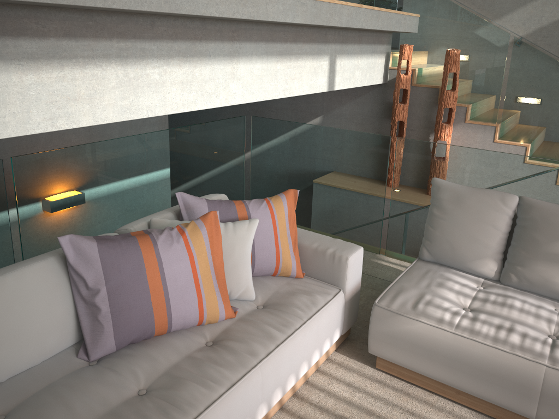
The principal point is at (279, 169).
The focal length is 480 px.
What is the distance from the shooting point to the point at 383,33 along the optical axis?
17.5 feet

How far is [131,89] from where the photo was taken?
8.73ft

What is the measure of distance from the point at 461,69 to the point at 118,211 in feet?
12.9

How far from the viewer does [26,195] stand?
2797 millimetres

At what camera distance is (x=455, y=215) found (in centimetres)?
278

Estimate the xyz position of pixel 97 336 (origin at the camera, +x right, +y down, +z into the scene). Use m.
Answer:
(-0.74, 0.68, 1.96)

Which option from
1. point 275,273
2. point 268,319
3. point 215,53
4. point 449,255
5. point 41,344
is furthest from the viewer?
point 215,53

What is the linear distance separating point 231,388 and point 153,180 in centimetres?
207

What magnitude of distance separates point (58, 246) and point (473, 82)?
4385 millimetres

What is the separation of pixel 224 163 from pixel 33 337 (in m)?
2.51

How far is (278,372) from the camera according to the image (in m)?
2.07

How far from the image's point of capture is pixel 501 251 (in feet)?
8.87

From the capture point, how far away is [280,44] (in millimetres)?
3752

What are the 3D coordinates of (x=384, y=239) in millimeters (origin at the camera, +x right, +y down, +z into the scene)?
(1203, 804, 5525)

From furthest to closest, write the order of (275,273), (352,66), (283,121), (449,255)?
(352,66) → (283,121) → (449,255) → (275,273)

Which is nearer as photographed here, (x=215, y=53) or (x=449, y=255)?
(x=449, y=255)

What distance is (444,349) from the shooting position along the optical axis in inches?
88.5

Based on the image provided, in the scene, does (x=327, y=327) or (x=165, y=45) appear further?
(x=165, y=45)

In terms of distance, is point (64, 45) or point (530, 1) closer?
point (64, 45)

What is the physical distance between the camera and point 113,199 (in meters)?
3.32

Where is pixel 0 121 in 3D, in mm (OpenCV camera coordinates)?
(-1221, -209, 2110)

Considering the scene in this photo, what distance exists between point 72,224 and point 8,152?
1209 mm

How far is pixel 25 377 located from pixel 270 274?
4.03 ft
